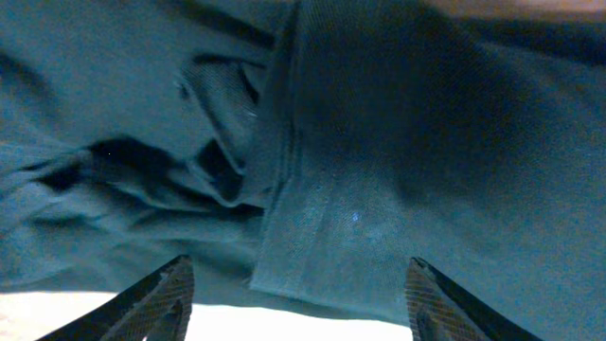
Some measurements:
The dark cloth @ <306, 141> lies roughly 2.3 inches from the fingertips.
